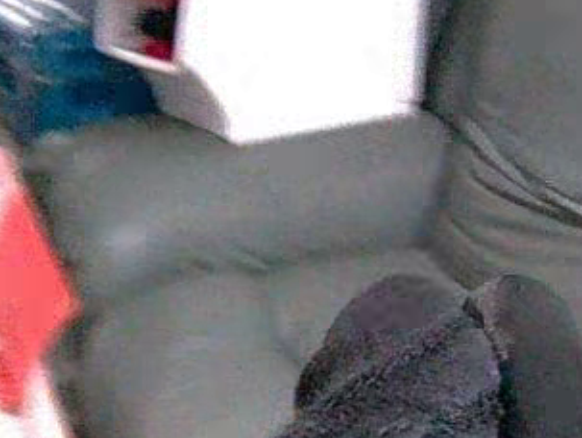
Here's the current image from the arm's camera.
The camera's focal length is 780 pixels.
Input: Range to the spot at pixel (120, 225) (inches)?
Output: 37.1 inches
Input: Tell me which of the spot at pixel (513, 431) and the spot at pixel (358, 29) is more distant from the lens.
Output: The spot at pixel (358, 29)
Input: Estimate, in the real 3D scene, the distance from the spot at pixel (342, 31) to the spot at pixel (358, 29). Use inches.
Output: 1.0 inches
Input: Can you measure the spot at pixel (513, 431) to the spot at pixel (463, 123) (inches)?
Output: 39.3 inches
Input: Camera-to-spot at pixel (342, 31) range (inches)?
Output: 41.5 inches
